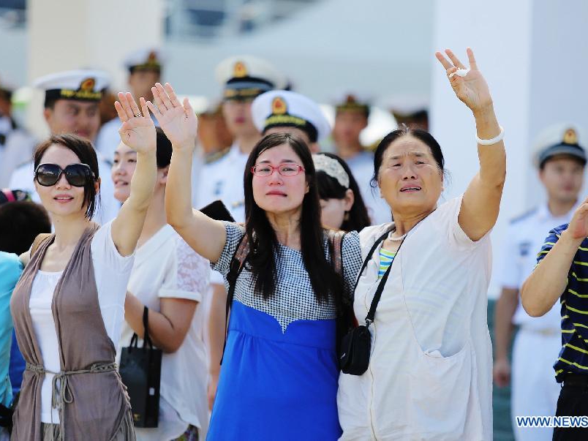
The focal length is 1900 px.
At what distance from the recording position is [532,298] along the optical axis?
21.4ft

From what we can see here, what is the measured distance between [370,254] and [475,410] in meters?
0.81

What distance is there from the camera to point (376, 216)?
35.6 feet

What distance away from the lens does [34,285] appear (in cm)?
660

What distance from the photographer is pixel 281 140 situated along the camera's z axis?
7.05 metres

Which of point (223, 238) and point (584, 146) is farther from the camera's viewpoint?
point (584, 146)

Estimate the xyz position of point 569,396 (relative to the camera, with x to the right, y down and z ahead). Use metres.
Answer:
(0.96, 0.61, 6.60)

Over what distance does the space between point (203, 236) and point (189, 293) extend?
41.8 inches

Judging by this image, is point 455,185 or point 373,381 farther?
point 455,185

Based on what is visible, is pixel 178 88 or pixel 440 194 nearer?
pixel 440 194

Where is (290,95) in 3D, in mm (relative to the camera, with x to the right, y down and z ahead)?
(-18, -694, 10563)

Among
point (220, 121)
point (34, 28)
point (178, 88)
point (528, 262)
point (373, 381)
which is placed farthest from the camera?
point (178, 88)

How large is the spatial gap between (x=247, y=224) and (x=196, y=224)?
33 cm

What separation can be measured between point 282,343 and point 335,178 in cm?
204

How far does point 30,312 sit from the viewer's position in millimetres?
6461

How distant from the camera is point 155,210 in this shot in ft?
26.3

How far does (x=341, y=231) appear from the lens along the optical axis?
7163 mm

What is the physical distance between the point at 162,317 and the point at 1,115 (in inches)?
324

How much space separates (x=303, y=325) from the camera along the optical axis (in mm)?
6594

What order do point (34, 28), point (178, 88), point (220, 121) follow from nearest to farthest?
point (220, 121) → point (34, 28) → point (178, 88)

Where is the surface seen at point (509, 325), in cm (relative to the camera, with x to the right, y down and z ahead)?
(128, 62, 1128)

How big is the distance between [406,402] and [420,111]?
8.61 m

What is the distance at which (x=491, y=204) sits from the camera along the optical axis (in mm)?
6185
